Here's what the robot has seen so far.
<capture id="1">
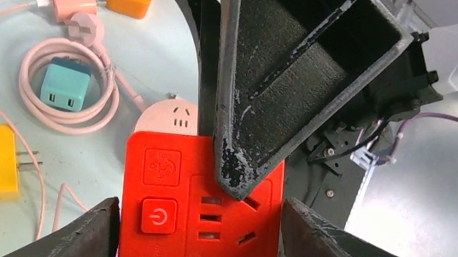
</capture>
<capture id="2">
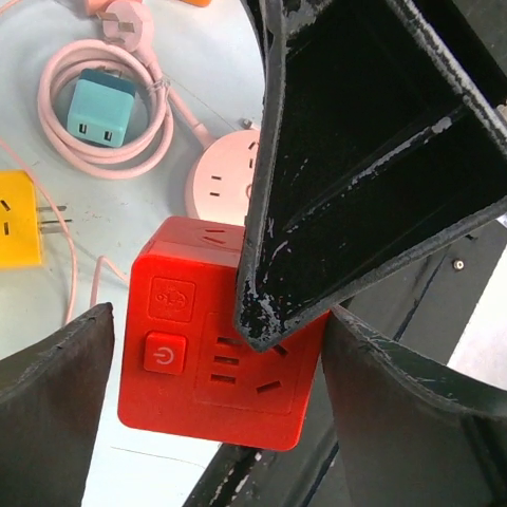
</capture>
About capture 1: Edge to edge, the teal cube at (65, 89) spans 4.2 cm.
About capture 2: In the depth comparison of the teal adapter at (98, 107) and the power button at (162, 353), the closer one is the power button.
